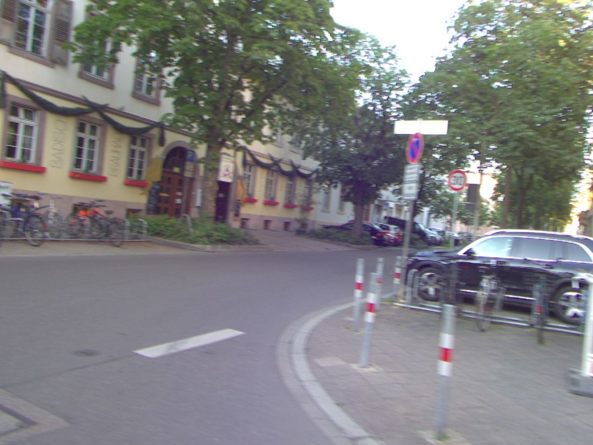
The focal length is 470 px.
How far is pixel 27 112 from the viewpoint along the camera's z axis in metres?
17.4

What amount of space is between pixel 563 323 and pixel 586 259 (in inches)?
49.6

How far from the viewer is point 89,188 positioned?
19042 millimetres

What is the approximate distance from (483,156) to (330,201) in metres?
23.9

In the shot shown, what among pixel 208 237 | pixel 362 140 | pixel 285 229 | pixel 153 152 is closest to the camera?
pixel 208 237

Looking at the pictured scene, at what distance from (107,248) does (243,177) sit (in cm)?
1554

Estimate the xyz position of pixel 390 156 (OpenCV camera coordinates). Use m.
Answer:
(5.51, -3.73, 27.33)

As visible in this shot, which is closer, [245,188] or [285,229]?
[245,188]

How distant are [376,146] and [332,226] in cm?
763

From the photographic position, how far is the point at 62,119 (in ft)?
58.6

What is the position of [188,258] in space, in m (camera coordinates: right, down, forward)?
(-2.96, 0.95, 13.35)

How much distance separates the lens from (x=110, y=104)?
19.5m

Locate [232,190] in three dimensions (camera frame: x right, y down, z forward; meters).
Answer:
(-3.54, -1.72, 27.05)

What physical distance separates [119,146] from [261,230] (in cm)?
1099

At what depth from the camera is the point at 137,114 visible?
20647 millimetres

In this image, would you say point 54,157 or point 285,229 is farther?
point 285,229

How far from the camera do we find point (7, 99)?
1619cm

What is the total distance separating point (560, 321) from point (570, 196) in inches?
1724

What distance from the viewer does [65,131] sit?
18006 millimetres

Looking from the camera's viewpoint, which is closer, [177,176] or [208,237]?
[208,237]

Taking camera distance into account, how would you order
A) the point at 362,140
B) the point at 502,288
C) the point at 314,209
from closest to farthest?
the point at 502,288, the point at 362,140, the point at 314,209

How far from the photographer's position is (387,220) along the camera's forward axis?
4104 centimetres

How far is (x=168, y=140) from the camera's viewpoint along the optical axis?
22307 mm
